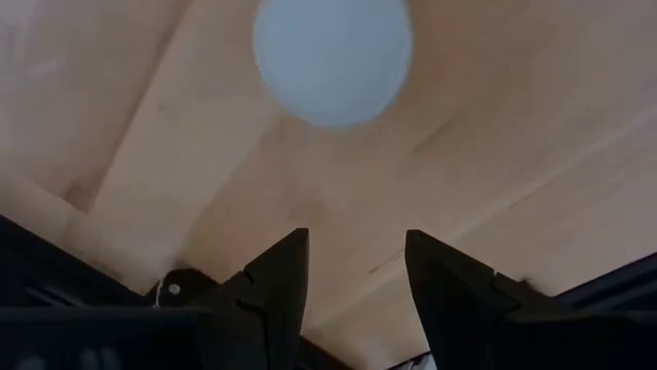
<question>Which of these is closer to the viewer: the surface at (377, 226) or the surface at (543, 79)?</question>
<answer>surface at (543, 79)</answer>
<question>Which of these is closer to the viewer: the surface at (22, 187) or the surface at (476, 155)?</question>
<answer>surface at (476, 155)</answer>
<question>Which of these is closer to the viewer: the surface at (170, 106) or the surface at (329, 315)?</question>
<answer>surface at (170, 106)</answer>
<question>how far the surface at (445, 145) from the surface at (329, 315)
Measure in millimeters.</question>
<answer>132</answer>
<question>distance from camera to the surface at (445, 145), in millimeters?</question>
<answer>140</answer>
